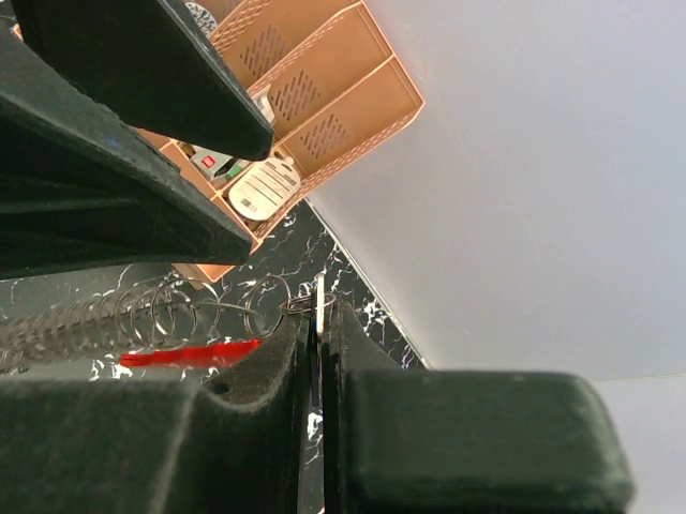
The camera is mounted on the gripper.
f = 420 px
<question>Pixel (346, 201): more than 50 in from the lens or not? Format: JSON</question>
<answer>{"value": false}</answer>
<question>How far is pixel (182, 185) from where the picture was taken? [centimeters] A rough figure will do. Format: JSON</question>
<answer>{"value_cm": 10}</answer>
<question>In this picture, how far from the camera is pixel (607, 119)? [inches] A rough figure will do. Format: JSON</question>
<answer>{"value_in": 22}</answer>
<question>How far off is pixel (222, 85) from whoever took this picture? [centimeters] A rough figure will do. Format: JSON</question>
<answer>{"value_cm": 13}</answer>
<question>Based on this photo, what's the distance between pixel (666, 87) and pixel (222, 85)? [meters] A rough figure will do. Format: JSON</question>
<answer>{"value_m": 0.60}</answer>
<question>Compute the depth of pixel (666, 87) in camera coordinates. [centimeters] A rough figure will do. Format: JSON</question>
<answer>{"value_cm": 51}</answer>
